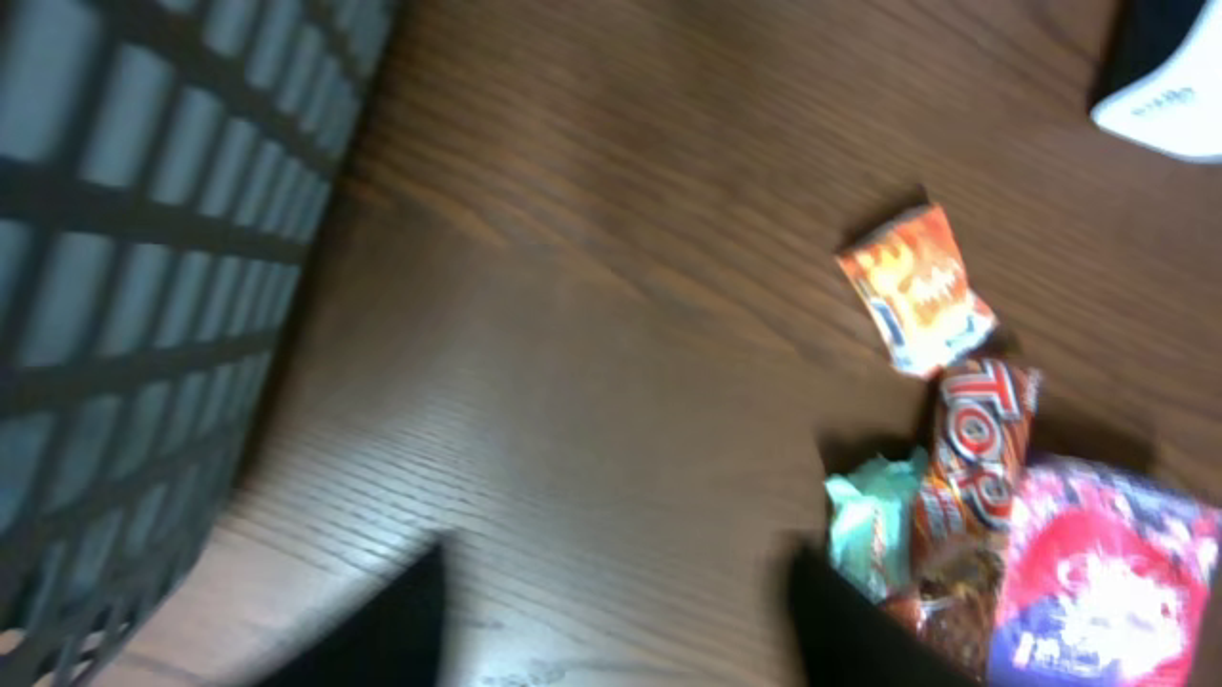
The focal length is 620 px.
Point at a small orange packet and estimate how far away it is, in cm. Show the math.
Location: (936, 321)
Opposite edges: (885, 225), (957, 360)
Size in the image = √((957 − 885)² + (360 − 225)²) = 153 px
True size ≈ 7.8 cm
Distance = focal length × true size / size in the image = 620 × 7.8 / 153 = 31.6 cm
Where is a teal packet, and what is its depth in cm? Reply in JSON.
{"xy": [871, 493], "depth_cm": 30.5}
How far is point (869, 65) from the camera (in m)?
0.336
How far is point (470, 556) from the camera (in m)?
0.317
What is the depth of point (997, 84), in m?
0.347
